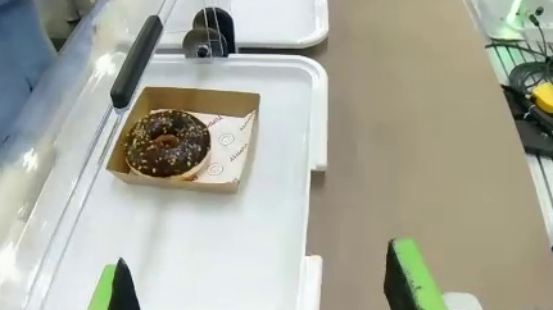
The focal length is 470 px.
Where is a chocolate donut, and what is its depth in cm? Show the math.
Pixel: (168, 142)
Endpoints: (127, 141), (209, 146)
Apparent span = sqrt((209 - 127)^2 + (146 - 141)^2) = 82 px
True span: about 8.8 cm
Distance from the camera = focal length * true span / apparent span = 470 * 8.8 / 82 = 50.4 cm
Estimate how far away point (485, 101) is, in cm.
52.5
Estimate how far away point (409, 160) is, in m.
0.477
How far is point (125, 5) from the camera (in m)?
0.413
